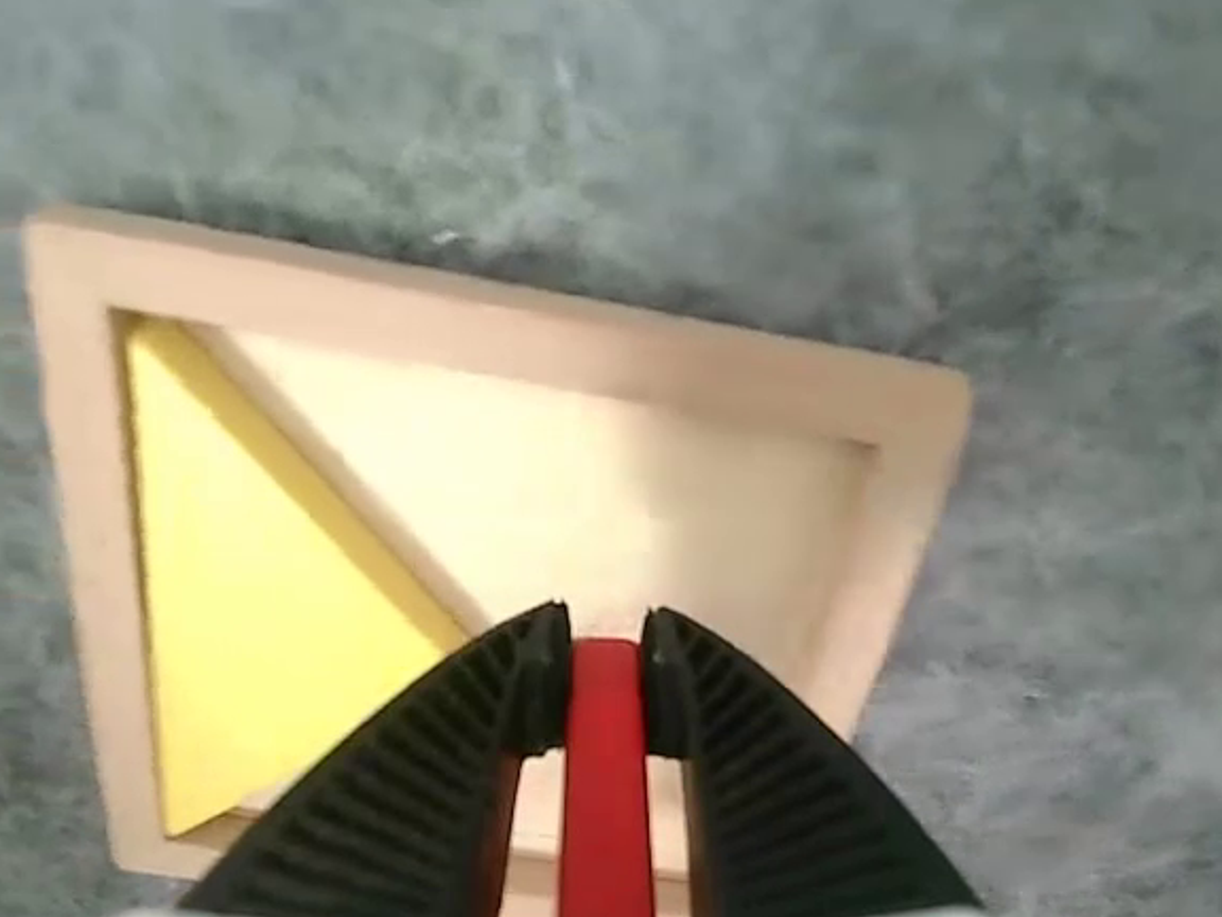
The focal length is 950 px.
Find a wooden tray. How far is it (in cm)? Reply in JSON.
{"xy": [919, 453], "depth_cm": 13.3}
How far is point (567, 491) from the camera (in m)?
0.145
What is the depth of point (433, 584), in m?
0.153
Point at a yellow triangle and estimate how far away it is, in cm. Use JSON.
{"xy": [249, 591], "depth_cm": 14.4}
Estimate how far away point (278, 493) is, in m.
0.136
